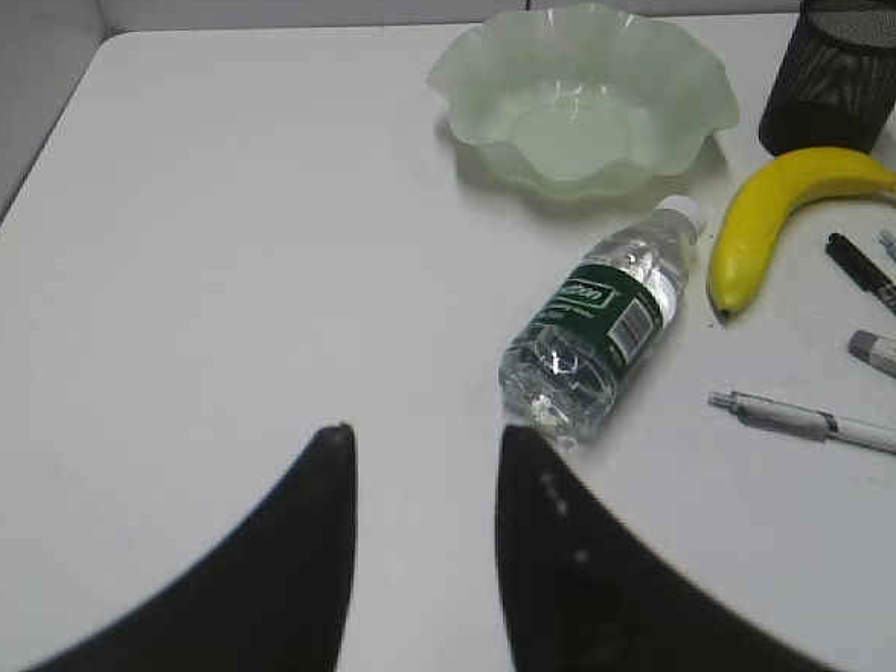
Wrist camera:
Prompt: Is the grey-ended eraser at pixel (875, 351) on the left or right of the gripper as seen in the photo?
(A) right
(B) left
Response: A

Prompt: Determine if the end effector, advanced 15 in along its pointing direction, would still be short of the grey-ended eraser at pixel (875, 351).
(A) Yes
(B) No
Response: B

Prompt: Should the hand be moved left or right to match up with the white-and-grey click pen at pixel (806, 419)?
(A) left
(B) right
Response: B

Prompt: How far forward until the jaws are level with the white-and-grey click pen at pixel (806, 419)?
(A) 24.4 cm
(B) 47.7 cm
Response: A

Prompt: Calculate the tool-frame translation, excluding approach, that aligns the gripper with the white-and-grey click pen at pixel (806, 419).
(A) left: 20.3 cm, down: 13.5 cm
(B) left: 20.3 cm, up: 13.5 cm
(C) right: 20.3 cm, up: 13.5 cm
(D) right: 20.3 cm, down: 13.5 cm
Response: D

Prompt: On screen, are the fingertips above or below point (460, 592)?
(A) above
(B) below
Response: A

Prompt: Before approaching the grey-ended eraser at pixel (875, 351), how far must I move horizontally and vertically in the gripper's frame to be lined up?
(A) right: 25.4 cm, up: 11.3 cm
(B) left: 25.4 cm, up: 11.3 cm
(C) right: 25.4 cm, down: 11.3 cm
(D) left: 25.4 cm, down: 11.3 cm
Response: C

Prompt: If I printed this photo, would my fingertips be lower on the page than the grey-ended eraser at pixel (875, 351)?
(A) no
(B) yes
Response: B

